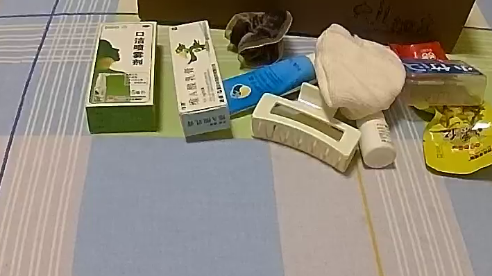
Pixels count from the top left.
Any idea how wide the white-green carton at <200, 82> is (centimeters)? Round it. Close to 4 centimeters.
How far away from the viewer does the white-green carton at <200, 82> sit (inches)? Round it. Roughly 17 inches from the viewpoint.
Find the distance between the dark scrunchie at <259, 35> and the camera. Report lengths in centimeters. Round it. Its depth is about 46 centimeters.
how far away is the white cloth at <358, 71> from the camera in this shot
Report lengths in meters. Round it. The white cloth at <358, 71> sits about 0.42 meters away.
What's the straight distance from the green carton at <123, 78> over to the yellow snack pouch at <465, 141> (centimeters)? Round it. Looks like 30 centimeters.
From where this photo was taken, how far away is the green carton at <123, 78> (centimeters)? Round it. Roughly 42 centimeters from the viewpoint.
